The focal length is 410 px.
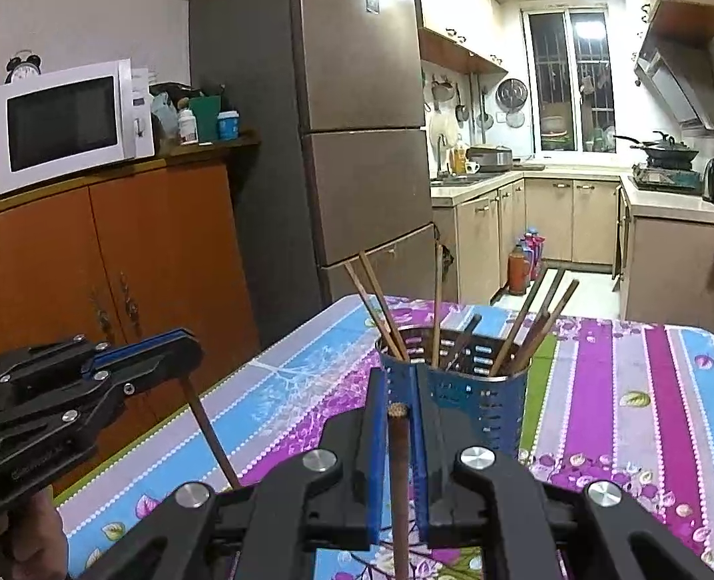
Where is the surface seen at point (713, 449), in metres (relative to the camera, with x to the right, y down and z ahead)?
(0.402, 0.189, 0.307)

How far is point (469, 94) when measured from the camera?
123.76 inches

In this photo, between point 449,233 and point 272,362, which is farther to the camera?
point 449,233

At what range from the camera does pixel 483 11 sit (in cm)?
242.4

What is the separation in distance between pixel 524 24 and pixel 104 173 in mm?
3480

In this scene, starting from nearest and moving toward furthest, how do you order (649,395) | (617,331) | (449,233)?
(649,395) < (617,331) < (449,233)

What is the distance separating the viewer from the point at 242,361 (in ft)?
3.897

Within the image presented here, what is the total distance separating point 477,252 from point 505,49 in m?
2.100

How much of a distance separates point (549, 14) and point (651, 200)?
237.9cm

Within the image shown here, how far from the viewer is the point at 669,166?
160.8 cm

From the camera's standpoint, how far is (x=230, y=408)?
56.1cm

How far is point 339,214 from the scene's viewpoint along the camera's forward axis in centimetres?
106.5

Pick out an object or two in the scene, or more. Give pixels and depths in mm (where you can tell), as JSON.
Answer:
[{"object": "blue slotted utensil holder", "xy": [467, 392], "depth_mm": 334}, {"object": "microwave", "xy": [64, 126], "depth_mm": 663}, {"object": "fridge", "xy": [344, 129], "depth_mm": 1029}, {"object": "table", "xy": [697, 409], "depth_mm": 374}, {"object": "brown chopstick", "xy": [400, 522]}, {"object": "orange cabinet", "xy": [130, 269], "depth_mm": 866}]

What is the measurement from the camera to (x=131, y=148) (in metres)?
0.775

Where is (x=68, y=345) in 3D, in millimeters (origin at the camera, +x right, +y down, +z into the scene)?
(-154, 29, 176)

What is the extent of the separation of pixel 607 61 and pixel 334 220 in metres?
3.186

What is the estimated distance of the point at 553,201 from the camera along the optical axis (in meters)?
2.813

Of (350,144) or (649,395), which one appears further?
(350,144)
